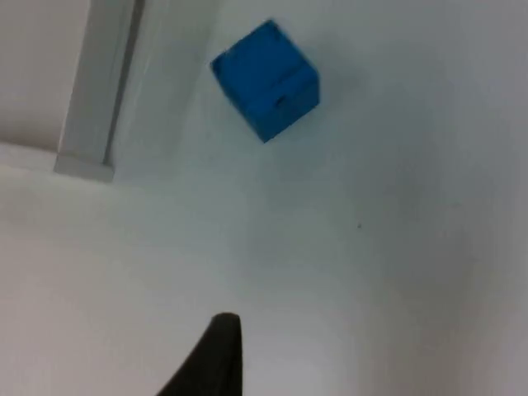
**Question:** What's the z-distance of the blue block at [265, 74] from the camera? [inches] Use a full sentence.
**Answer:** The z-distance from the camera to the blue block at [265, 74] is 12.0 inches.

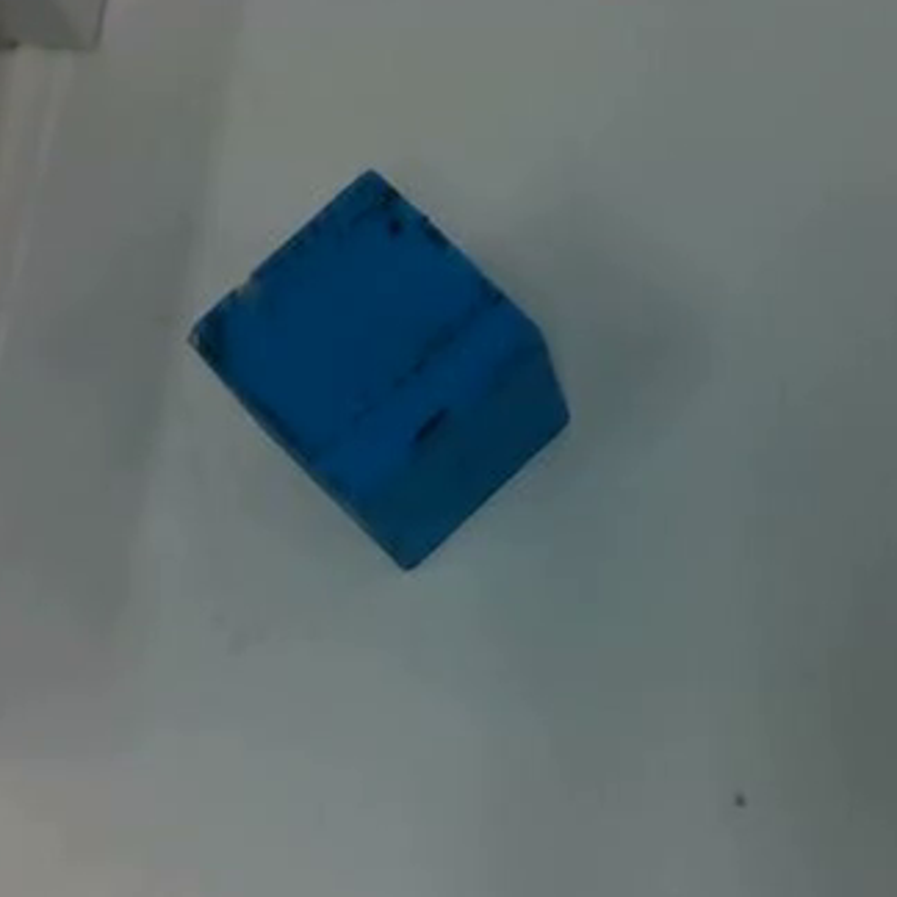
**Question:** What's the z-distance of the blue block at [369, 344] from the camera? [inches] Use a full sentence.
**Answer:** The z-distance from the camera to the blue block at [369, 344] is 12.6 inches.

